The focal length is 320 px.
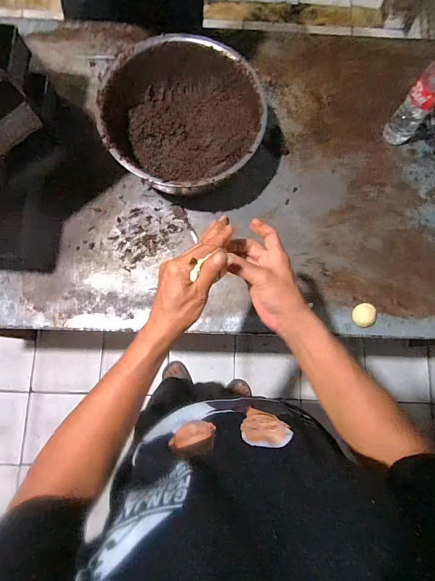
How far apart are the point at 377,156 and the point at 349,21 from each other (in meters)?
1.580

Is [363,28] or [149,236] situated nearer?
[149,236]

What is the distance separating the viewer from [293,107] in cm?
84.1

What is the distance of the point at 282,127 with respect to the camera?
2.701ft

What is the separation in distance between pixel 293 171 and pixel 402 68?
44.5 cm

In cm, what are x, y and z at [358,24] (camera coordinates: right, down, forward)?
(80.1, -149.5, 185.5)

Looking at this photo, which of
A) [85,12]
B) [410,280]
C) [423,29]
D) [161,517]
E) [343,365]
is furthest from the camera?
[423,29]

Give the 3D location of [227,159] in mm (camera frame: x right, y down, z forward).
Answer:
(23, -287, 719)

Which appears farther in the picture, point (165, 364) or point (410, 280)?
point (165, 364)

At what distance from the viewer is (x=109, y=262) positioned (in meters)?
0.740

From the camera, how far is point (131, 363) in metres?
0.371

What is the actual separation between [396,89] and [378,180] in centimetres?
26.1

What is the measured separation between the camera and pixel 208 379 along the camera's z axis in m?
1.465

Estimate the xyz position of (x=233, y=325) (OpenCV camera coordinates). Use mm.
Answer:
(37, 82, 706)

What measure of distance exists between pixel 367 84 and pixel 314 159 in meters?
0.273

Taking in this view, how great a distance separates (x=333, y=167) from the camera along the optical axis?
797mm

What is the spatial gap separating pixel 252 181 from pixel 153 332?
1.777 feet

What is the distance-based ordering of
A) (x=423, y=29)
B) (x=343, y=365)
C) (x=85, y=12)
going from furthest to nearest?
(x=423, y=29) > (x=85, y=12) > (x=343, y=365)

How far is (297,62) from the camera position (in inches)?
34.85

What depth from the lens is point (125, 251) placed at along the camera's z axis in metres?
0.749

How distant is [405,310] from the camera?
721 millimetres

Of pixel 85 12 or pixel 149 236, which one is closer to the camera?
pixel 149 236

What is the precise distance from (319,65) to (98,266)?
785 mm
